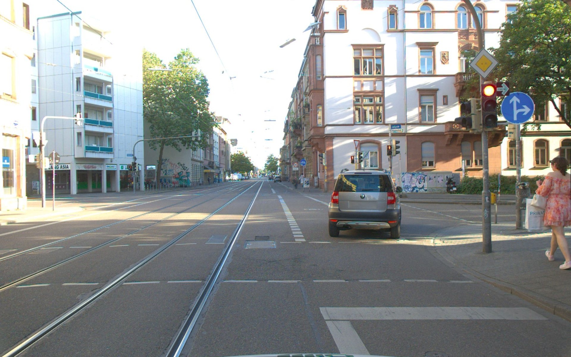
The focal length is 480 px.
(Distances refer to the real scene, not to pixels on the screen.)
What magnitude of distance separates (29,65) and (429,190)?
2866cm

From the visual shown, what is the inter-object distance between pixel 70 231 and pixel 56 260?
18.1ft

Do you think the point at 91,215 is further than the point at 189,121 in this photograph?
No

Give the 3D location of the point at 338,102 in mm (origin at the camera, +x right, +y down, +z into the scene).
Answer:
(4285, -6123, 42250)

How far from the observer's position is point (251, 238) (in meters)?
11.8

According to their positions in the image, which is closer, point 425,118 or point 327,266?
point 327,266

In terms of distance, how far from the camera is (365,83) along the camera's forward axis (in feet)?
139

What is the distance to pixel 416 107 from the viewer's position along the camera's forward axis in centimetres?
4236

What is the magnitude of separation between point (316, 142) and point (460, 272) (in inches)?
1420

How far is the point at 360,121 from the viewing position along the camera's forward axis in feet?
139

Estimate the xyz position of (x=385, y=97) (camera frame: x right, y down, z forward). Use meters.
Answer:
(8.42, -6.60, 42.45)

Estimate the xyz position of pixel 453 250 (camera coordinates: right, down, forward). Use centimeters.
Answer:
(340, 148, 998)

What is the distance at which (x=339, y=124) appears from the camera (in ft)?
138

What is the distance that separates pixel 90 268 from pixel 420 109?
38089mm

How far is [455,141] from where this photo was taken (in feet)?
139

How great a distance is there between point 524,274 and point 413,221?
8469 mm

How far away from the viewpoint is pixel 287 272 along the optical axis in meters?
7.83

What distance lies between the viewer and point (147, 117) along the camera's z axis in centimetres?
7447

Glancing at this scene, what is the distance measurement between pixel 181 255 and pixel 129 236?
166 inches

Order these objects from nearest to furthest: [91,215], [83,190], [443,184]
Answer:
[91,215]
[443,184]
[83,190]

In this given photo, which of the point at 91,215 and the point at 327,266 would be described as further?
the point at 91,215

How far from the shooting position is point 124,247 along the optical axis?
1061 cm

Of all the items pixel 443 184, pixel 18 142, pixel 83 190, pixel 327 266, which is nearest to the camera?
pixel 327 266
